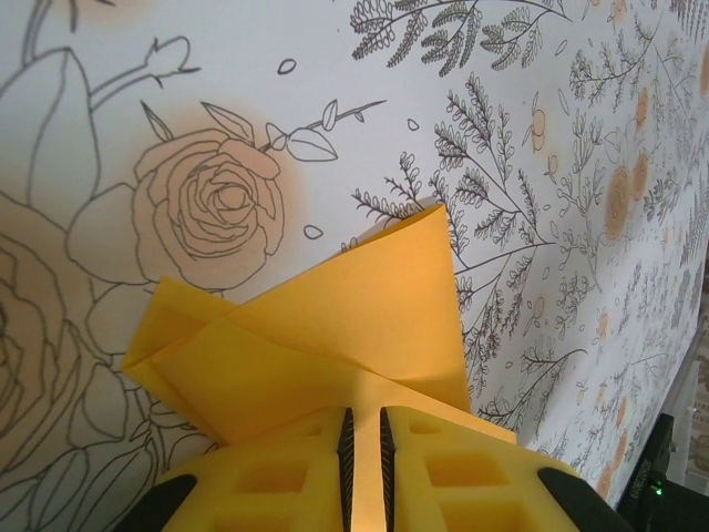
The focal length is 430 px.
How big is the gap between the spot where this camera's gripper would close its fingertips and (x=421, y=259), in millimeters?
40

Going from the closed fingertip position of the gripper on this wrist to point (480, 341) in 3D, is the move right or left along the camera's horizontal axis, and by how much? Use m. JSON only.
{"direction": "right", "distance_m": 0.038}

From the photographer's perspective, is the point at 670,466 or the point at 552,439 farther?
the point at 670,466

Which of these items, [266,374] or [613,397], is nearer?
[266,374]

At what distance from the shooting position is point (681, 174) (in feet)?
1.09

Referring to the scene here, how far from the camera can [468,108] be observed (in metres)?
0.12

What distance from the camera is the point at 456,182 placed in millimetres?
117

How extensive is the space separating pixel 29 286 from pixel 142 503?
0.105ft

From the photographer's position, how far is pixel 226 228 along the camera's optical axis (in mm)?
72

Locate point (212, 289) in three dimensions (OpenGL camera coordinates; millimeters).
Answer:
(-24, -4, -71)

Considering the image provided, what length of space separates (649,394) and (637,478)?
0.239 feet

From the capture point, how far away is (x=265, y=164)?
2.95 inches

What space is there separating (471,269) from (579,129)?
0.09 metres

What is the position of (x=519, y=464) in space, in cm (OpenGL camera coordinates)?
(2.4, -3.0, -6.4)

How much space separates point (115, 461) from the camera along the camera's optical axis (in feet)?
0.21

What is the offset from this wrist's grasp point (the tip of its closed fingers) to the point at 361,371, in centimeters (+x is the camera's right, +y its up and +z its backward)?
(-0.1, 1.1, -0.1)

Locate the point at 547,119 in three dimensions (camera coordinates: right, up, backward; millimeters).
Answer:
(67, 52, -151)

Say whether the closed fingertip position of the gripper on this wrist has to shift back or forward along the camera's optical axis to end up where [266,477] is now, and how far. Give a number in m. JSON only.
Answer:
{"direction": "back", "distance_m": 0.024}

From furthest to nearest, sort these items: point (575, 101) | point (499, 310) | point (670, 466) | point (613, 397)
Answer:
1. point (670, 466)
2. point (613, 397)
3. point (575, 101)
4. point (499, 310)

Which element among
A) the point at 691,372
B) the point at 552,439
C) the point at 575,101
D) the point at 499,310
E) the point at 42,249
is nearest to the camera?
the point at 42,249

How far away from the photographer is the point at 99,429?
6.2 cm

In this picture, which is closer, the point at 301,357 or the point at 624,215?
the point at 301,357

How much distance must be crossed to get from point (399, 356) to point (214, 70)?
0.07 metres

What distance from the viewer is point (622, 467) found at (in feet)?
1.09

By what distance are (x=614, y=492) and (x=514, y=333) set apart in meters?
0.27

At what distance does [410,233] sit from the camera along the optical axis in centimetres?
10.2
